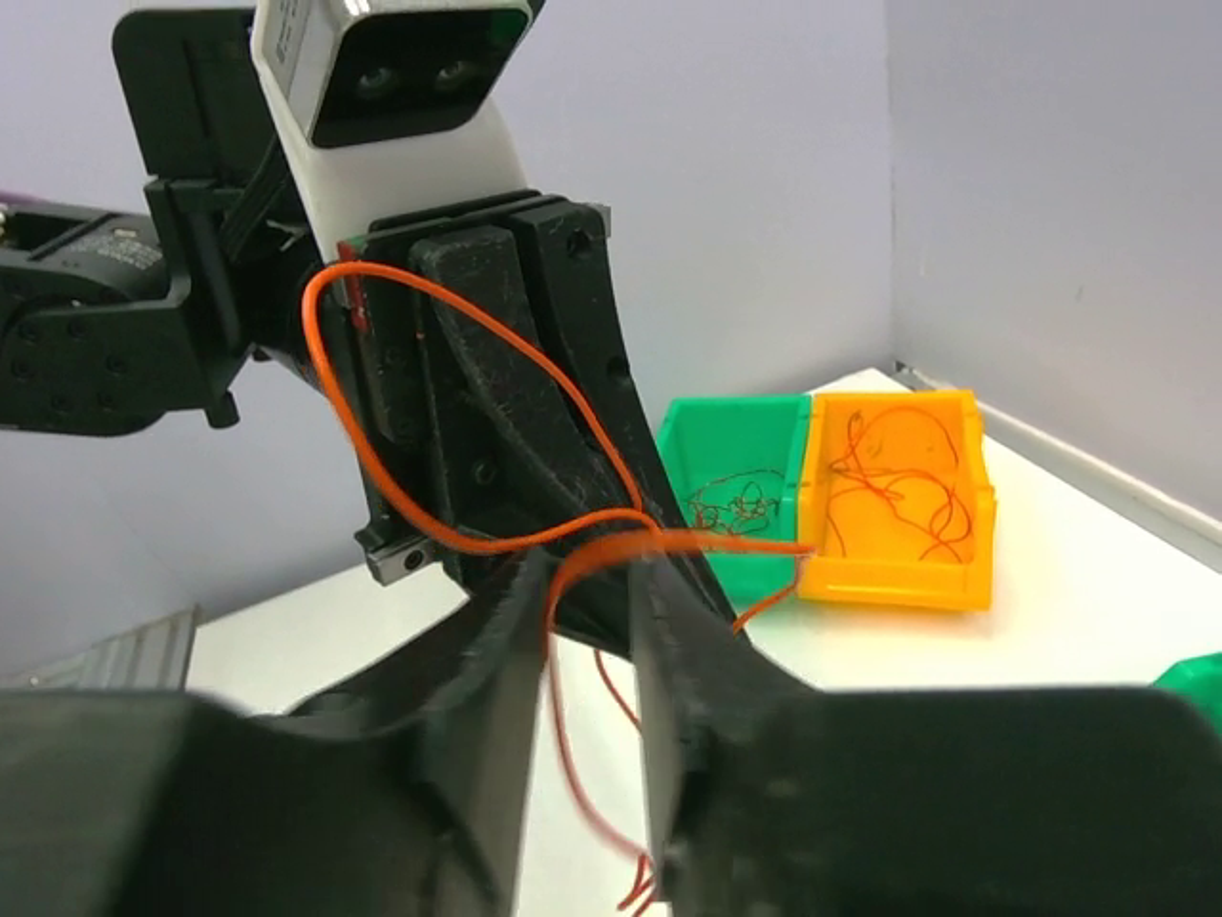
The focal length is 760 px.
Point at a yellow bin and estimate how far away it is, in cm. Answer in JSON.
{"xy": [898, 505], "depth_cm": 59.4}
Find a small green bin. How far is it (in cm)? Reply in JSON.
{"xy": [732, 449], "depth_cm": 64.9}
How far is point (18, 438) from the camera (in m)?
0.573
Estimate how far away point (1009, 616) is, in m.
0.489
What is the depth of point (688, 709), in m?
0.071
